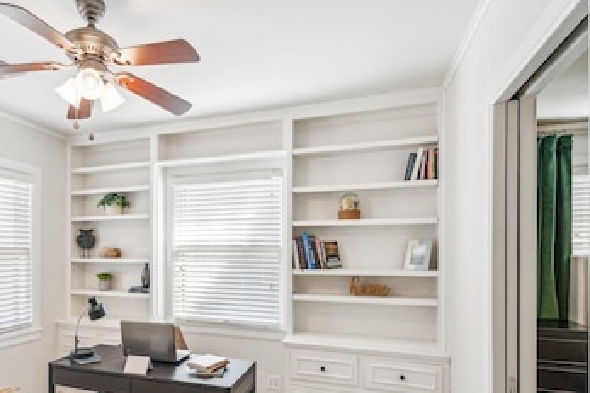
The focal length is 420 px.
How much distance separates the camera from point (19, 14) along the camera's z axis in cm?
141

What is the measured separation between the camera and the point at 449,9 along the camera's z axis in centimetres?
229

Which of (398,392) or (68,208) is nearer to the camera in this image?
(398,392)

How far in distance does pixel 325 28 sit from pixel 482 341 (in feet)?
5.60

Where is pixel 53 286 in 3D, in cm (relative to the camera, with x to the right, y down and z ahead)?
(-229, 85, 352)

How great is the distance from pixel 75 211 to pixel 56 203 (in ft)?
0.83

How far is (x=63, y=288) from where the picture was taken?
143 inches

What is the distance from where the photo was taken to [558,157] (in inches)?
148

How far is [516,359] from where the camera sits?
1800mm

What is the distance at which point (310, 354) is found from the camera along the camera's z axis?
293 cm

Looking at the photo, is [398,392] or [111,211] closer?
[398,392]

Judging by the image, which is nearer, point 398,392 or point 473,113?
point 473,113

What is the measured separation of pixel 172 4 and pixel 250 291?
2.27 m

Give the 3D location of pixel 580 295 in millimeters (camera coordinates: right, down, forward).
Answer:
(2192, 824, 3645)

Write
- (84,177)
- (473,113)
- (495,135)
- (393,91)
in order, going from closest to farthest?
(495,135)
(473,113)
(393,91)
(84,177)

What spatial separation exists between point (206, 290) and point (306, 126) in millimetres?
1632

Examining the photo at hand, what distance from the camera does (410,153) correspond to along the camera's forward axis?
10.8 feet

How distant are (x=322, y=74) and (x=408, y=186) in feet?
3.29

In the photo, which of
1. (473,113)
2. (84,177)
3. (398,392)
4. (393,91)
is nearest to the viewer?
(473,113)

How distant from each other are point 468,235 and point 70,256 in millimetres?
3418

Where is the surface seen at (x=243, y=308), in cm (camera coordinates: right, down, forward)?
(-46, 99, 348)

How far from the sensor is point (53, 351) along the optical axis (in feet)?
11.2

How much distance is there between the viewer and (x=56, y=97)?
2.95 meters
